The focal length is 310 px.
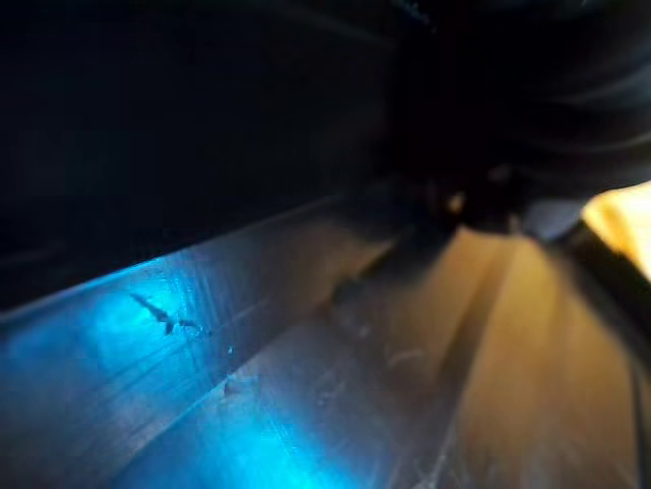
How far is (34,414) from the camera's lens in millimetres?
90

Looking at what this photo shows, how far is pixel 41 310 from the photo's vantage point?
0.333 feet

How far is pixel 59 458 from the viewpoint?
0.087m

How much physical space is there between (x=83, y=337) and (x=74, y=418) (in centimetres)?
2.4

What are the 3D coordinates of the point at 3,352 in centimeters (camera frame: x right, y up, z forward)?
(-10.1, -3.0, 9.3)

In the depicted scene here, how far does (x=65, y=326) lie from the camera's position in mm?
101

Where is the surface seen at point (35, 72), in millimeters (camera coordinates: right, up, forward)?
(-102, 62, 104)

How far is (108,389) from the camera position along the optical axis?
97mm

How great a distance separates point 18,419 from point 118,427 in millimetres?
27

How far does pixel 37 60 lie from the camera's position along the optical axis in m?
0.104

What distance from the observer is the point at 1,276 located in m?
0.100

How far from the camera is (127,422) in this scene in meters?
0.095

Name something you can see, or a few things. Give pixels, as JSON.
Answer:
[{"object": "dark housing wall", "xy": [203, 122]}]
